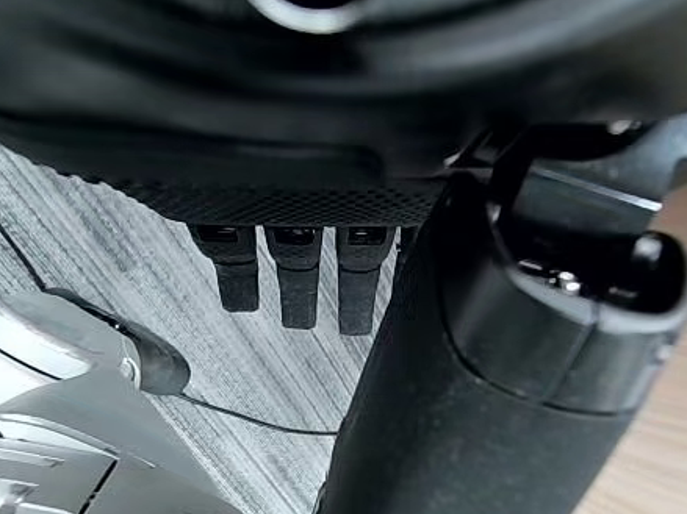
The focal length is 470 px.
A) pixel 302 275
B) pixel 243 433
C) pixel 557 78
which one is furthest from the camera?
pixel 243 433

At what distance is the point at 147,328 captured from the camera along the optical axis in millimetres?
549

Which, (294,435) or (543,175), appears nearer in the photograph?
(543,175)

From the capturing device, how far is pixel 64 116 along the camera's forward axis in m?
0.057

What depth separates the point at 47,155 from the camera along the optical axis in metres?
0.064

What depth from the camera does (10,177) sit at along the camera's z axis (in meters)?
0.490

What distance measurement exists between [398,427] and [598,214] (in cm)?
3.5

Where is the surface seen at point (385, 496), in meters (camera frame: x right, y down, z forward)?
(0.006, 0.033, 0.062)

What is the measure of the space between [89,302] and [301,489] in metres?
0.388

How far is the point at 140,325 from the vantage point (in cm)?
54.5

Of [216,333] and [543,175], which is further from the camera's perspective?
[216,333]

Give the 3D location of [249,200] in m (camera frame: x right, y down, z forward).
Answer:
(-0.019, -0.011, 0.096)

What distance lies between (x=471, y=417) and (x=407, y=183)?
0.044 meters

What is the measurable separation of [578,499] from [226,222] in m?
0.085

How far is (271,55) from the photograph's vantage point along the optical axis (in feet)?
0.163

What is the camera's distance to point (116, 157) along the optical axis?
2.51 inches

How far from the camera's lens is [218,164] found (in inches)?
2.52

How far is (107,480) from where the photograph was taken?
0.110m

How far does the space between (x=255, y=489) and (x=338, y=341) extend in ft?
0.778

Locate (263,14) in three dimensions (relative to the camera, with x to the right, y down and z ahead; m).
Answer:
(-0.008, -0.023, 0.048)

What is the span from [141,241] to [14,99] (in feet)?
1.718

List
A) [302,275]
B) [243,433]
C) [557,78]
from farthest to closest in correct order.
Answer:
1. [243,433]
2. [302,275]
3. [557,78]

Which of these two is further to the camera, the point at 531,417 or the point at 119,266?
the point at 119,266
